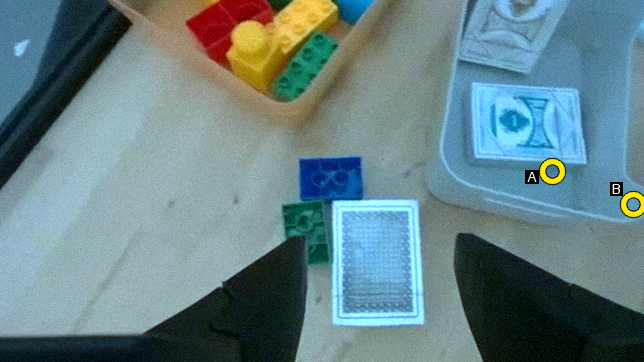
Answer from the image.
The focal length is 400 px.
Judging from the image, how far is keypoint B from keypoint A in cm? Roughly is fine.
About 8 centimetres

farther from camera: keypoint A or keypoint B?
Keypoint A

